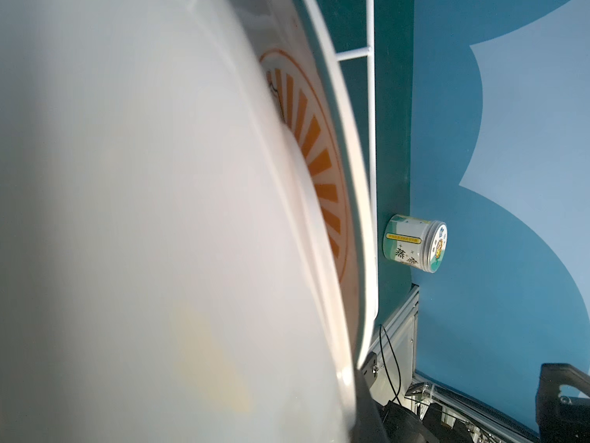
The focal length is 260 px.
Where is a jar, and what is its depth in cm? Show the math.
Pixel: (414, 244)
Endpoints: (410, 265), (418, 219)
Size in pixels = sqrt((418 - 410)**2 + (265 - 219)**2) = 47 px
True size ~ 7.7 cm
Depth = focal length * true size / size in pixels = 260 * 7.7 / 47 = 42.6 cm
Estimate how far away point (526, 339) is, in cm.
54.4
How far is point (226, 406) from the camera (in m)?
0.112
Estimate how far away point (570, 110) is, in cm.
38.3
